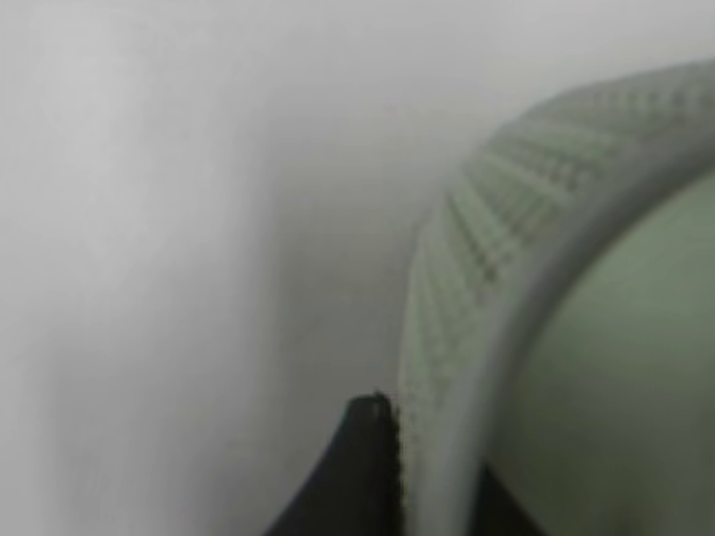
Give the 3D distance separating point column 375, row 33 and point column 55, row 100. 7.1 centimeters
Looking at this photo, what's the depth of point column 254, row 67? 17.7 centimeters
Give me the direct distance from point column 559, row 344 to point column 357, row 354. 5.5 centimeters
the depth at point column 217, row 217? 18.2 centimeters
